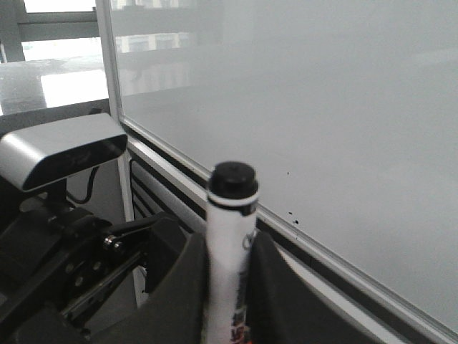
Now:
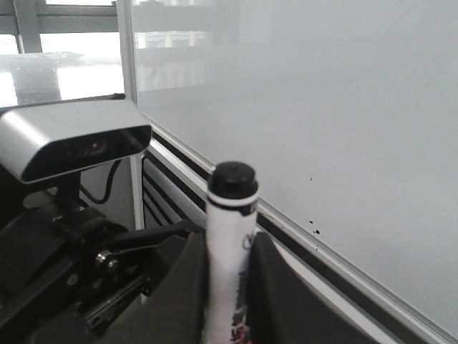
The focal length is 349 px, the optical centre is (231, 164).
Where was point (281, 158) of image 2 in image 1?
[263, 154]
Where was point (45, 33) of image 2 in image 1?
[27, 41]
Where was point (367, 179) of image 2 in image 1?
[342, 169]
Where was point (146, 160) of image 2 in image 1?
[133, 162]
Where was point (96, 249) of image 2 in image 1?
moved
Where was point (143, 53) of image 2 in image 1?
[126, 57]
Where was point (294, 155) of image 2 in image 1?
[275, 150]
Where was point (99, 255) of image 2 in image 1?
moved
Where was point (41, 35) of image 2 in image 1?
[22, 43]
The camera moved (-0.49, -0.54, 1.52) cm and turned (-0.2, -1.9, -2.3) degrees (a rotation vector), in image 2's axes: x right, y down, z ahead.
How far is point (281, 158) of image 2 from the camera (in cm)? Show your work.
Match in image 1: (263, 154)
Lens distortion: small
Corrected for the turn = (263, 154) rotated by (0.2, 1.9, 2.3) degrees = (275, 154)
Disparity in x = 275 − 281 = -6 px, too small to triangulate
Depth ≈ 38.2 cm
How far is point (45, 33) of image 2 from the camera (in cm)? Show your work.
Match in image 1: (27, 41)
Lens distortion: small
Corrected for the turn = (27, 41) rotated by (0.2, 1.9, 2.3) degrees = (47, 34)
Disparity in x = 47 − 45 = 2 px, too small to triangulate
Depth ≈ 125.7 cm
